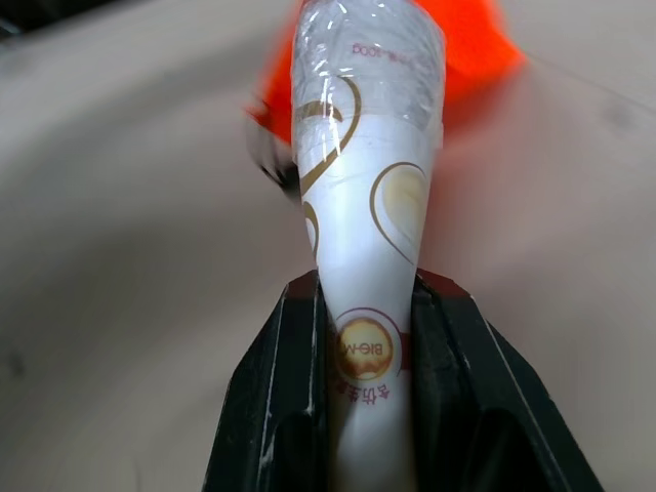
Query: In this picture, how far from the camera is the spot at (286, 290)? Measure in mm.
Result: The depth is 79 millimetres.
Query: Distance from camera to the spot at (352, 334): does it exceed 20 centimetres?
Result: no
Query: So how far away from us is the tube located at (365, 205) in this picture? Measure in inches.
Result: Looks like 3.0 inches.
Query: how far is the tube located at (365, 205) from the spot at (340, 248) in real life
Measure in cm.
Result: Roughly 0.9 centimetres.
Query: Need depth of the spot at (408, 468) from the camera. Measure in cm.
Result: It's roughly 6.5 centimetres from the lens.
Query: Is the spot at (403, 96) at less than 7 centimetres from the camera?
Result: no
